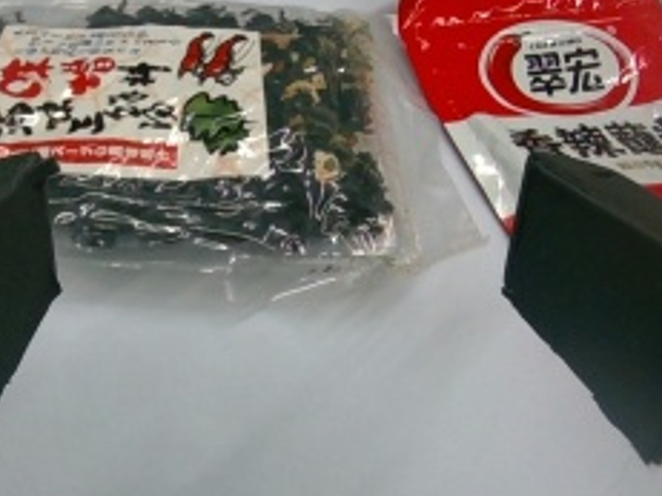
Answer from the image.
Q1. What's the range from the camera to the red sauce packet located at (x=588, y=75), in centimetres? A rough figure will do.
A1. 34 centimetres.

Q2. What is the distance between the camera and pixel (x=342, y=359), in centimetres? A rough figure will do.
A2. 22 centimetres.

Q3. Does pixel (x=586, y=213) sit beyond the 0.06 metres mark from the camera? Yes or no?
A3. Yes.

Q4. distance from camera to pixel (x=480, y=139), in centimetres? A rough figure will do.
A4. 30 centimetres.

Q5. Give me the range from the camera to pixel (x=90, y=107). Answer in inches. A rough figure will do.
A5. 9 inches.

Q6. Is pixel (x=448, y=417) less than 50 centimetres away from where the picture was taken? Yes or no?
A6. Yes.

